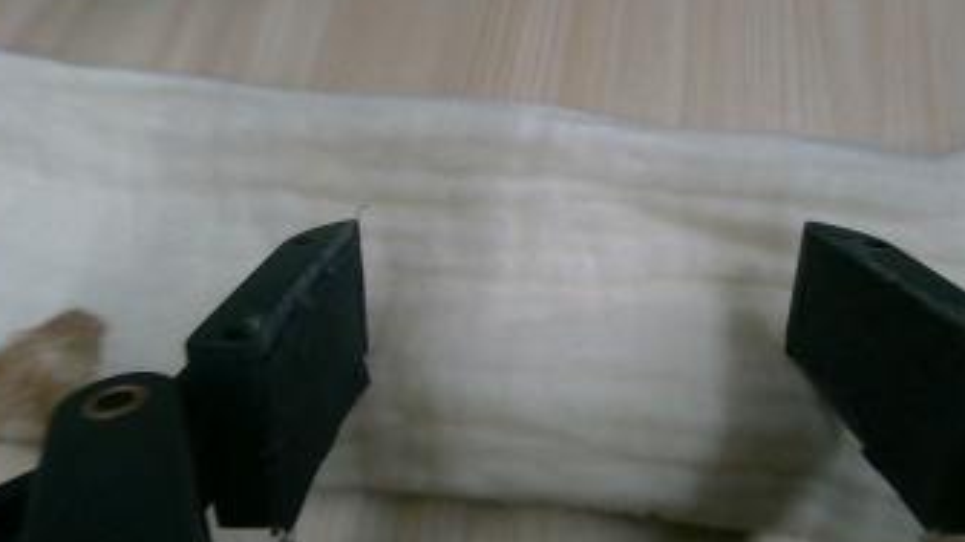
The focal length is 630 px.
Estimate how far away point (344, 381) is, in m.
0.085
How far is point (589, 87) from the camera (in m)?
0.143
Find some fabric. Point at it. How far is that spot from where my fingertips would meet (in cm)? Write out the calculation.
Where the fingertips would meet: at (577, 263), depth ~ 11.4 cm
Fabric: at (580, 240), depth ~ 12.7 cm
Forward = object depth - fingertip depth = 12.7 - 11.4 = 1.3 cm
Right of the fingertips ~ 0.2 cm
Down from the fingertips ~ -0.4 cm
Distance = sqrt(forward**2 + right**2 + down**2) = sqrt(1.3**2 + 0.2**2 + (-0.4)**2) = 1.4 cm
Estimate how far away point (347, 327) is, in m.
0.086
